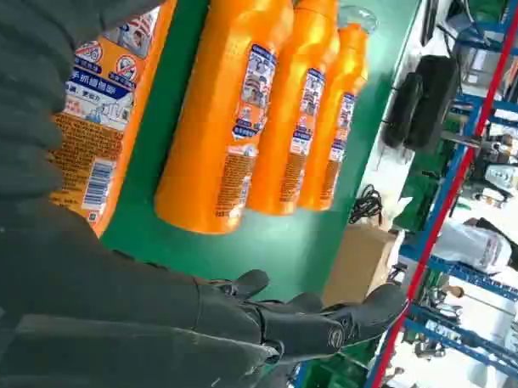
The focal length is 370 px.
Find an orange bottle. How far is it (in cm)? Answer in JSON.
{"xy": [346, 72], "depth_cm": 49.7}
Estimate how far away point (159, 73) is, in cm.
31.1
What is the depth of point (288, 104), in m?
0.41
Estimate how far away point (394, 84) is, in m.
0.86
